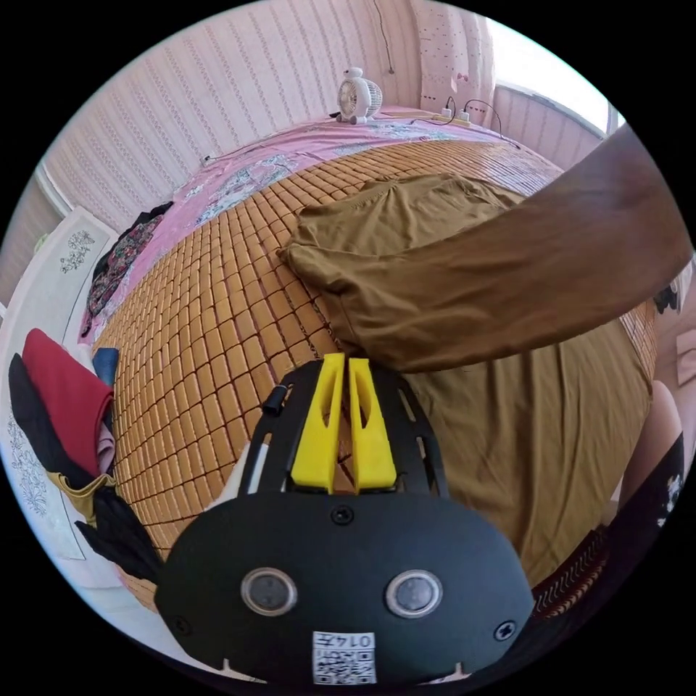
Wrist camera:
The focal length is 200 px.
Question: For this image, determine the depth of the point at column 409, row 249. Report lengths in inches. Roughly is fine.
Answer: Approximately 8 in

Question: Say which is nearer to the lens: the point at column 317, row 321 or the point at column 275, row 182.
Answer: The point at column 317, row 321

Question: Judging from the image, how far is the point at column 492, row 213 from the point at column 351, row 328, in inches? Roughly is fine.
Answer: Approximately 11 in

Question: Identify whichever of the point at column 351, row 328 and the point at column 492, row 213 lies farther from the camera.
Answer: The point at column 492, row 213

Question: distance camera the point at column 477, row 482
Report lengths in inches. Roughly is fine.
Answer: Approximately 5 in

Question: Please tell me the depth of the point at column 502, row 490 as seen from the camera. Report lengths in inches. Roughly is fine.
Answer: Approximately 4 in

